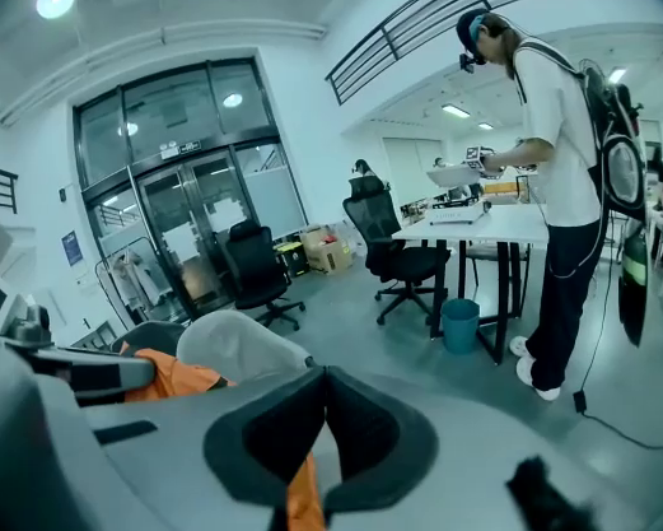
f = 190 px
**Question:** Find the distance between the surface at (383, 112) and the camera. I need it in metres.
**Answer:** 3.32 meters.

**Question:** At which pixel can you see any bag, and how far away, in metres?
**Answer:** (169, 376), 0.14 meters

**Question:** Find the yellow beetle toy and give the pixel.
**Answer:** No yellow beetle toy in this image.

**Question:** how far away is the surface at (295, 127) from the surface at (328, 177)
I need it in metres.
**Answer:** 1.09 meters.

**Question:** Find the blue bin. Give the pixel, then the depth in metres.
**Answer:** (460, 324), 0.88 meters

